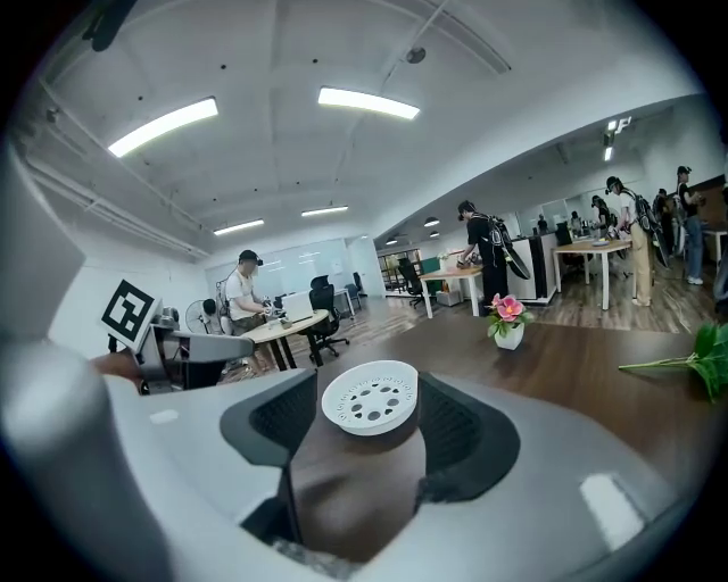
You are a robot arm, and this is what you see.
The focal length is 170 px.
The distance between the lens and the tray near (370, 396) is 36 cm.
The distance between the lens and the spot at pixel (218, 348) is 16 cm.
The distance between the lens and the spot at pixel (362, 315) is 432 cm.
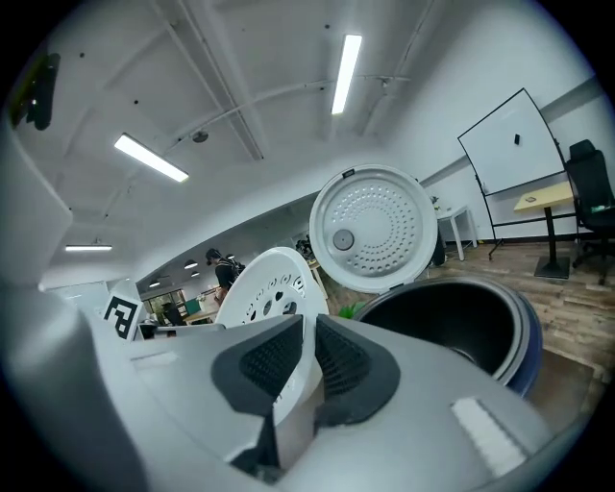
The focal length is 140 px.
The distance between the lens and the spot at pixel (390, 133) is 240 cm.
The distance between the lens and the spot at pixel (180, 240) is 284 cm.
The distance between the lens and the spot at pixel (261, 135) is 222 cm.
